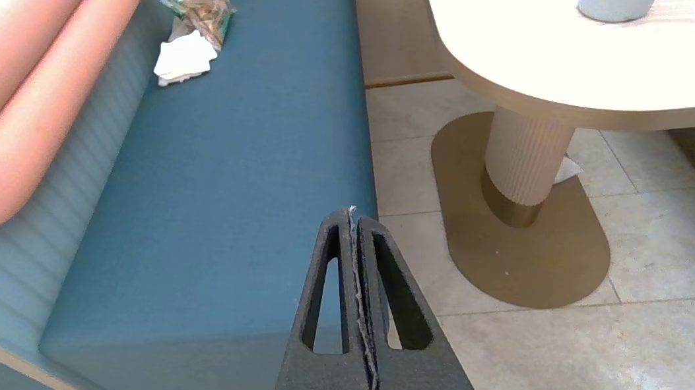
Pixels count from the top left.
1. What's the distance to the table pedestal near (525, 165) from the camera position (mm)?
I'd estimate 1003 mm.
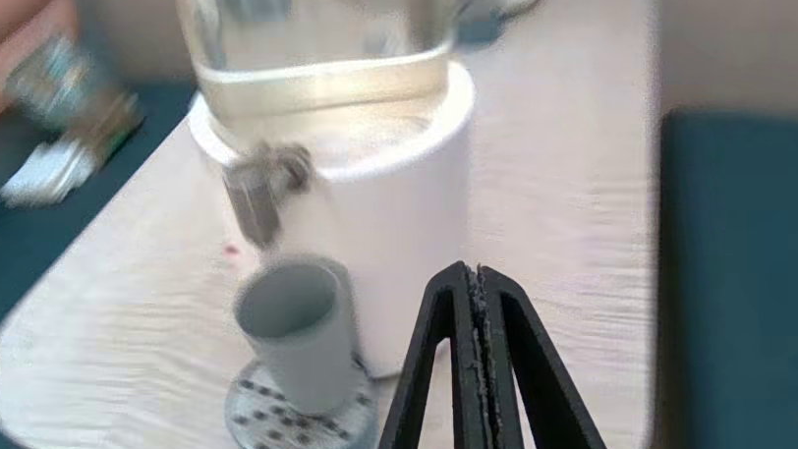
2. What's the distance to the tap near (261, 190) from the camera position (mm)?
I'd estimate 384 mm.
